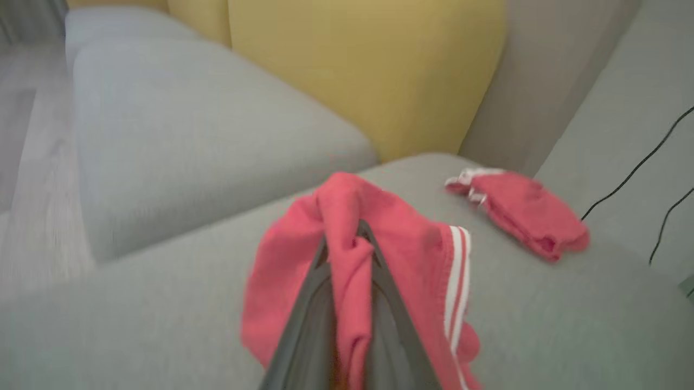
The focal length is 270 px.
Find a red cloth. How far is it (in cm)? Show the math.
Pixel: (524, 207)
Opposite edges: (470, 169), (582, 249)
Size in the image = sqrt((582 - 470)^2 + (249 - 169)^2) = 138 px
Real size ≈ 19.4 cm
Depth = focal length * real size / size in the image = 270 * 19.4 / 138 = 38.0 cm
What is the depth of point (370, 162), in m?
0.648
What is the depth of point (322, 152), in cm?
54.6
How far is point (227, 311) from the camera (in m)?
0.221
